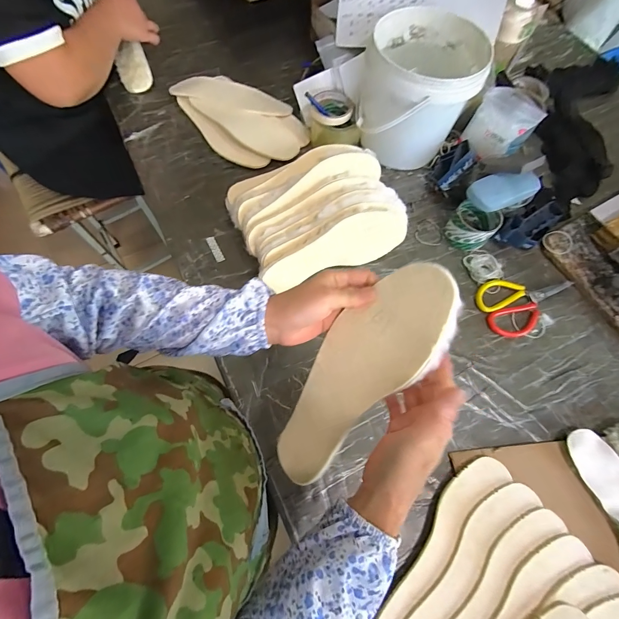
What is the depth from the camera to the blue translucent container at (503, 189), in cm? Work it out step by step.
Edge pixels: (468, 200), (539, 178)
Actual size across the line of sight ≈ 13.7 cm
Apparent size = √((539 − 468)² + (200 − 178)²) = 74 px
Focal length ≈ 330 px
Depth = focal length × actual size ÷ apparent size = 330 × 13.7 ÷ 74 = 61.1 cm
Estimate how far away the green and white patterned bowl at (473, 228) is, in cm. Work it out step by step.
Edge pixels: (495, 211), (466, 251)
Actual size across the line of sight ≈ 9.4 cm
Apparent size = √((495 − 466)² + (251 − 211)²) = 49 px
Depth = focal length × actual size ÷ apparent size = 330 × 9.4 ÷ 49 = 63.3 cm
